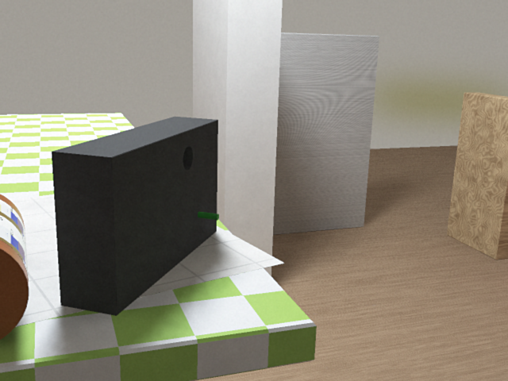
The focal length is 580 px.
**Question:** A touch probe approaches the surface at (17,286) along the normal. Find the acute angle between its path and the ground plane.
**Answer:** 0 degrees.

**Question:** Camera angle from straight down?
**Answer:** 75 degrees.

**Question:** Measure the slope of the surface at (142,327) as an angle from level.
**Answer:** 0 degrees.

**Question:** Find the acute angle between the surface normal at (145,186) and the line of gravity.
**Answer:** 90 degrees.

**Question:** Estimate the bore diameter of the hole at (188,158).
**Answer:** 0.020 meters.

